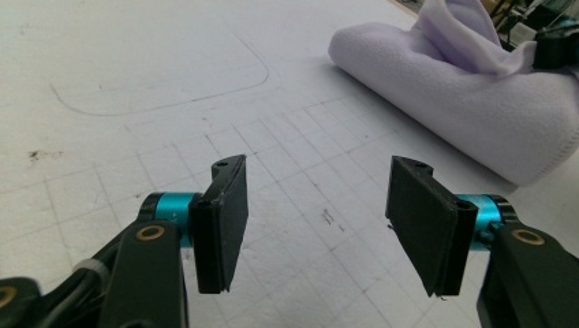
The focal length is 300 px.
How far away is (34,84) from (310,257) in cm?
18.1

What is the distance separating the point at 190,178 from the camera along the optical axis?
154mm

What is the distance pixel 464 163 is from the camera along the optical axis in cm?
23.2

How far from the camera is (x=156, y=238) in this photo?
0.208ft

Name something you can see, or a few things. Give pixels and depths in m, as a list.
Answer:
- matt white gridded sheet (137, 82): 0.191 m

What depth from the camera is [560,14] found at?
2.518 metres

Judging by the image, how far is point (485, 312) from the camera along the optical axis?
69 millimetres

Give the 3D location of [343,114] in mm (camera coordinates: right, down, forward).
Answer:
(42, -39, 230)

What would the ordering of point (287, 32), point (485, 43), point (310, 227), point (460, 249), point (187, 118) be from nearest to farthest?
point (460, 249) → point (310, 227) → point (187, 118) → point (485, 43) → point (287, 32)

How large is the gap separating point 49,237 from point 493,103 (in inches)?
10.15

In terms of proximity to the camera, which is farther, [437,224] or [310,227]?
[310,227]

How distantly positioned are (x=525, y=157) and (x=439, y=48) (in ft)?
0.357

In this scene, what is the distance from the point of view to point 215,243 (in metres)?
0.070

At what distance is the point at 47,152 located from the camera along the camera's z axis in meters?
0.142

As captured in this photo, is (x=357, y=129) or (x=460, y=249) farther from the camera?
(x=357, y=129)

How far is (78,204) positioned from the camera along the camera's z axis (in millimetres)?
129

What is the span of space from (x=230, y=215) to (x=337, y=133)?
148mm

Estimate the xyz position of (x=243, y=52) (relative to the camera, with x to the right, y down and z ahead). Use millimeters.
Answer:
(-39, -94, 251)
